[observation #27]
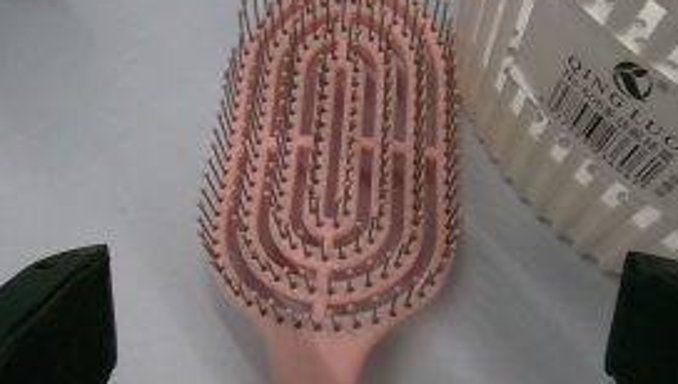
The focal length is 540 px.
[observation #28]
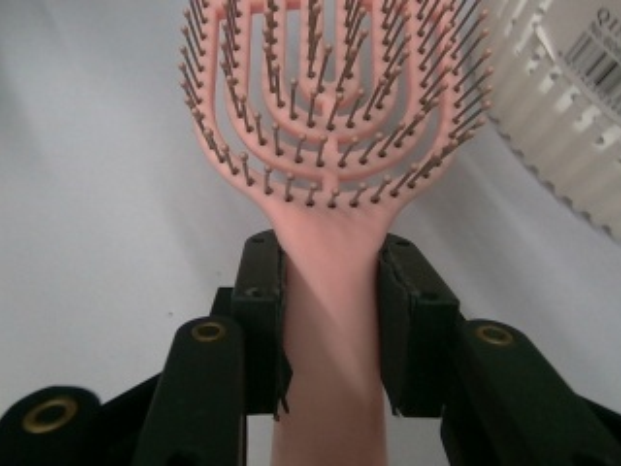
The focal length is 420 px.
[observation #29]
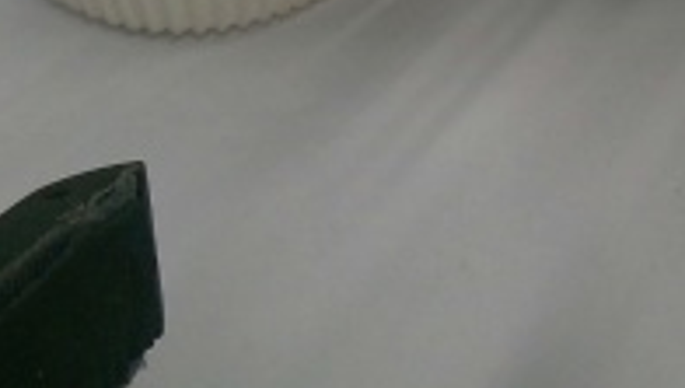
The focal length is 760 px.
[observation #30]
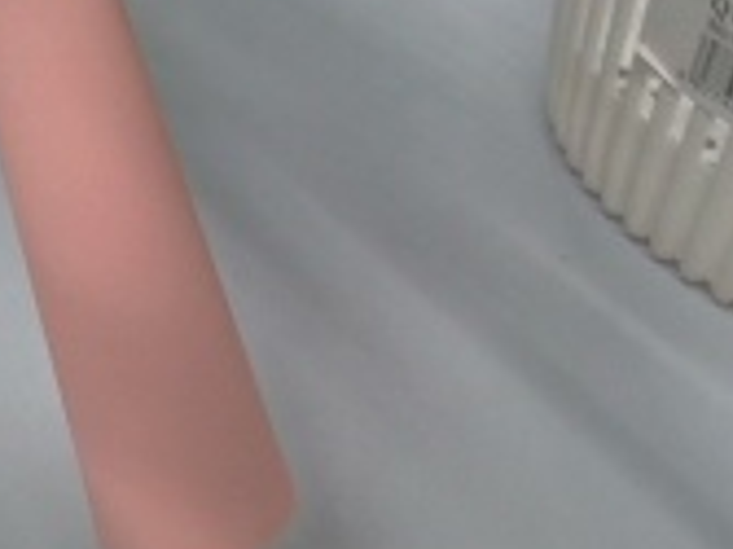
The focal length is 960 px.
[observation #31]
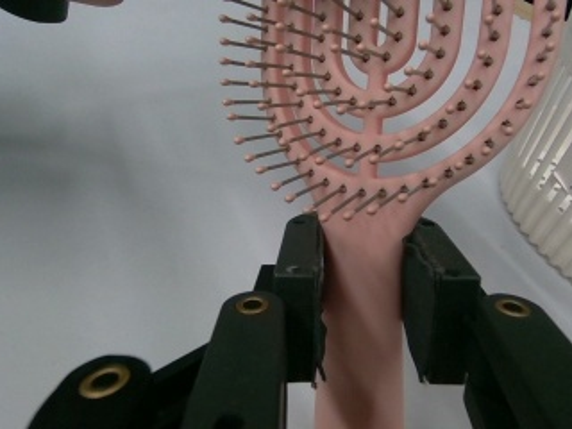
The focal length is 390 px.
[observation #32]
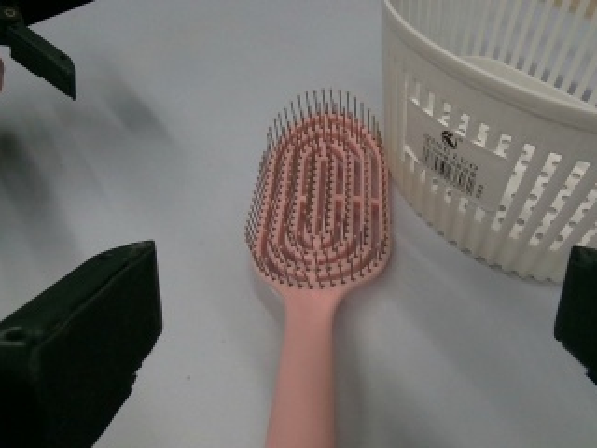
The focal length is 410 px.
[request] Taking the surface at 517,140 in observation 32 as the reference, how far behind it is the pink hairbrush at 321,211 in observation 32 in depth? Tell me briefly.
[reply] By about 0.083 meters.
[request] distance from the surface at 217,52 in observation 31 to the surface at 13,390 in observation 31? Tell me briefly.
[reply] Approximately 0.270 meters.
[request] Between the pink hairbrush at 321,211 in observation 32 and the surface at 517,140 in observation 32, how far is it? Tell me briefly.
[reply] Approximately 0.104 meters.
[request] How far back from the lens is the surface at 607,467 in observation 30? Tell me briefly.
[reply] Depth: 0.181 meters.
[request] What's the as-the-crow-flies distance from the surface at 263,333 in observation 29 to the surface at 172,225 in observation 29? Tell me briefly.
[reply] Around 0.042 meters, point to point.
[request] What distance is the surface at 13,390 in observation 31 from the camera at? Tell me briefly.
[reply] Looks like 0.161 meters.
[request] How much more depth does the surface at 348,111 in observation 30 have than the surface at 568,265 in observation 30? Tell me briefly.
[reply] Roughly 0.032 meters farther from the camera.
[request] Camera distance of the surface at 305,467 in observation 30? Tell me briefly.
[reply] Around 0.179 meters.
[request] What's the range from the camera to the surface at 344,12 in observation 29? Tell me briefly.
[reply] The camera is 0.273 meters from the surface at 344,12 in observation 29.
